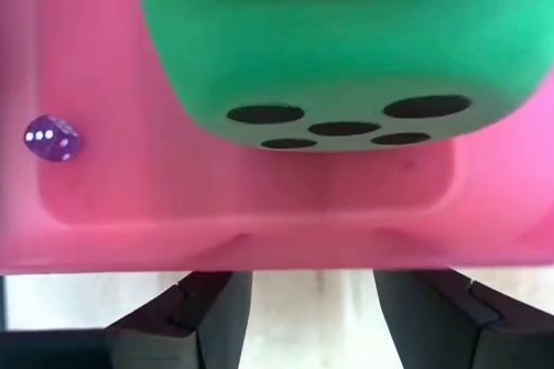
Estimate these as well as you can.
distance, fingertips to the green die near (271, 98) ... 59 millimetres
